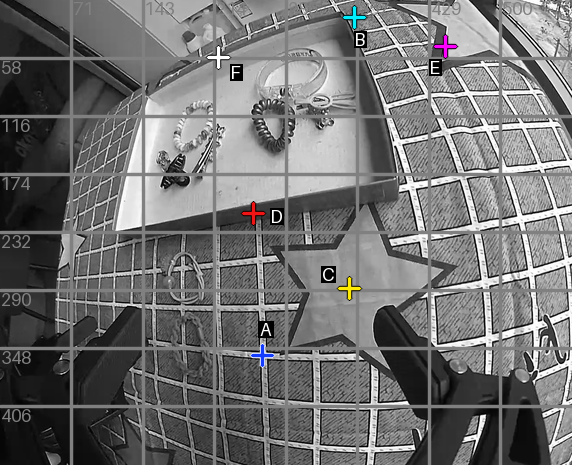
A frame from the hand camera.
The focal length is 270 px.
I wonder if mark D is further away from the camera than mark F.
Nope.
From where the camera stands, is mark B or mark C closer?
Mark C.
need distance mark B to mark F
About 17.9 cm.
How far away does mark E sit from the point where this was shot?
About 19.7 cm.
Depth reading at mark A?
About 20.1 cm.
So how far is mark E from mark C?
About 26.3 cm.
